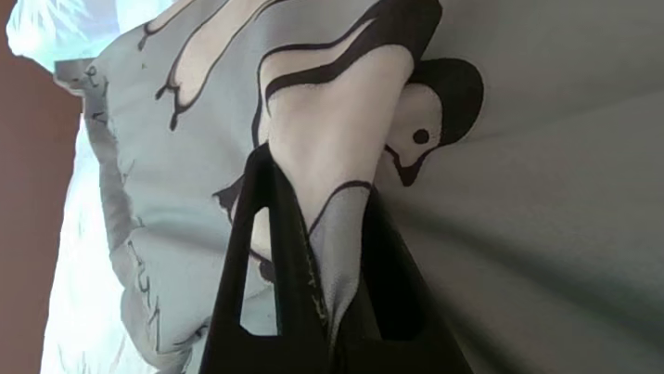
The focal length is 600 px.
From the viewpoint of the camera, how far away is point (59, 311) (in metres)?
1.170

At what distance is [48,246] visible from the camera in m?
2.077

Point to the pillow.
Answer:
(594, 125)

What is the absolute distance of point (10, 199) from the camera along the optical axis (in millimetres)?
2038

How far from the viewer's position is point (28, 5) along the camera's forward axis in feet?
4.238

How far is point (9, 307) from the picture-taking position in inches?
75.68
